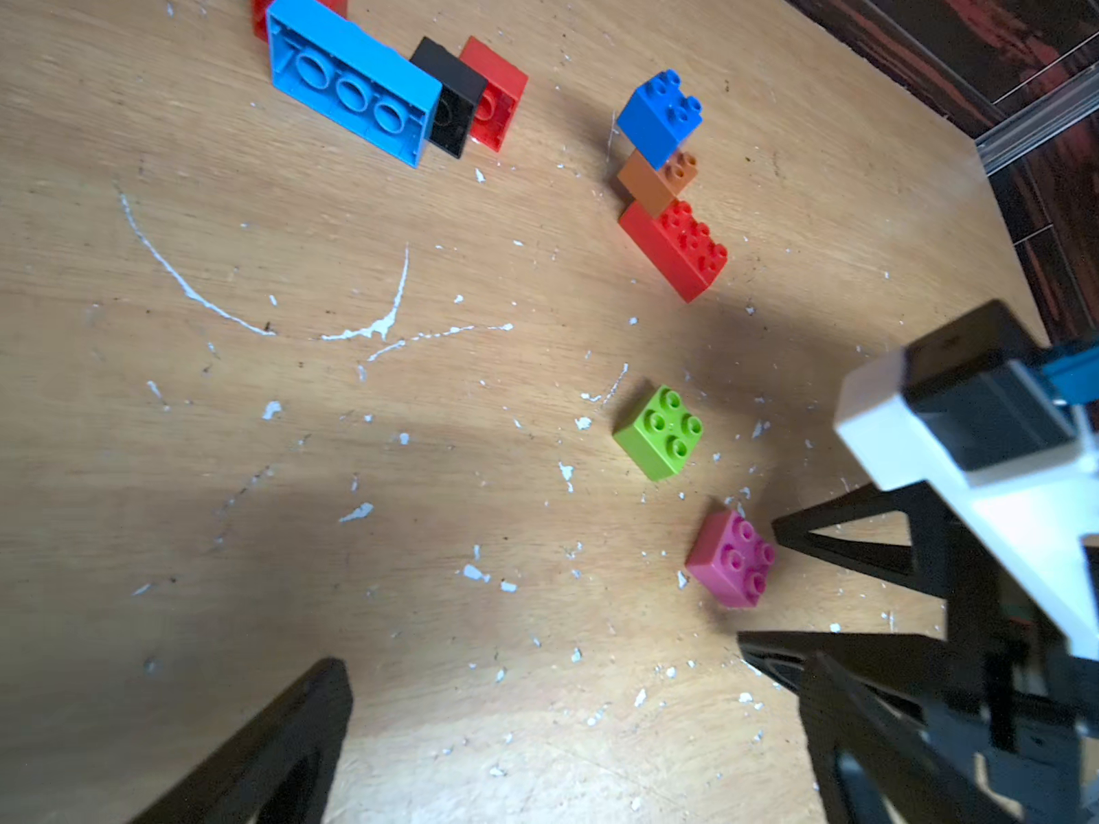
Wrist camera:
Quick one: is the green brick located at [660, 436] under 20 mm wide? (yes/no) no
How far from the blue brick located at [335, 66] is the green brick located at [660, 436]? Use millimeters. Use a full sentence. The green brick located at [660, 436] and the blue brick located at [335, 66] sit about 207 mm from each other.
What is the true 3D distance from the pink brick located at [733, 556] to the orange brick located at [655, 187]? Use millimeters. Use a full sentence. distance from the pink brick located at [733, 556] to the orange brick located at [655, 187] is roughly 184 mm
